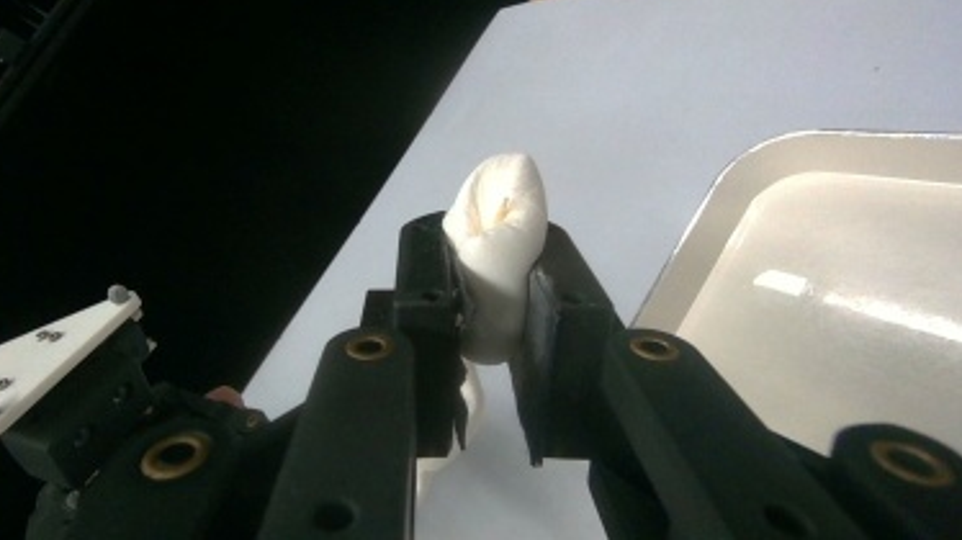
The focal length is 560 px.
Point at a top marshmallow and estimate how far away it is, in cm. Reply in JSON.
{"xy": [497, 261], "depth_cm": 9.1}
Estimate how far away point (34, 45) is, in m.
0.851
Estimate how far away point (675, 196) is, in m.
0.272
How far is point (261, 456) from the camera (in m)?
0.061
